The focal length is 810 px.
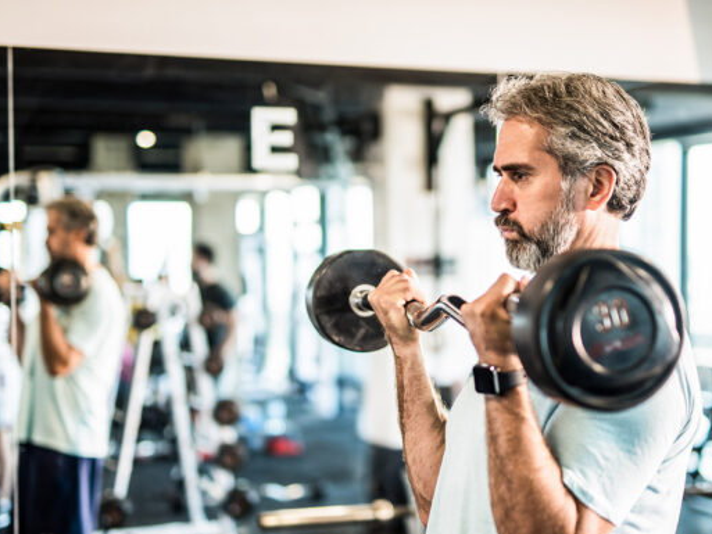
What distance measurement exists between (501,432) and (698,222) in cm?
356

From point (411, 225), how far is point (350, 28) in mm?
1352

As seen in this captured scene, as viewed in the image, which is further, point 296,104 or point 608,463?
point 296,104

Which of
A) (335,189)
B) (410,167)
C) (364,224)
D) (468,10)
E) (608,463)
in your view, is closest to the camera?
(608,463)

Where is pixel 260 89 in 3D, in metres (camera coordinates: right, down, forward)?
(-0.40, -0.75, 3.42)

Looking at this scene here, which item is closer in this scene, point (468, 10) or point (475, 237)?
point (468, 10)

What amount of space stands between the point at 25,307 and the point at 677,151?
3.17m

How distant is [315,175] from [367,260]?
408 cm

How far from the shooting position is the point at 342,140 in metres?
5.38

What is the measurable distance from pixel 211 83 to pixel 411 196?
4.28ft

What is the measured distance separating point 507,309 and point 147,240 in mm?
3874

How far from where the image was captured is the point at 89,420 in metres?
3.04

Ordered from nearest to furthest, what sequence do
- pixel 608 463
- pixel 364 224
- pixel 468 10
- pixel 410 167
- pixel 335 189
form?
pixel 608 463 < pixel 468 10 < pixel 410 167 < pixel 364 224 < pixel 335 189

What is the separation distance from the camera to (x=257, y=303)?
22.6 feet

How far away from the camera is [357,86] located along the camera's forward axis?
3.35m

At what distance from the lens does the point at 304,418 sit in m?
7.50

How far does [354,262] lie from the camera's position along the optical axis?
1729 millimetres

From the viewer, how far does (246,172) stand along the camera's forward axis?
19.4 ft

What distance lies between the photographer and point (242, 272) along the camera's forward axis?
261 inches

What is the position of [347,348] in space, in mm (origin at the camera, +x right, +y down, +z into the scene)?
(-18, 174, 1715)

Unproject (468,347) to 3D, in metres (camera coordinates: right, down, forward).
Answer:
(0.58, 0.41, 4.16)

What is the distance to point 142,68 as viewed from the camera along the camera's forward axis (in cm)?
278

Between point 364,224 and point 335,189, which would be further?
point 335,189
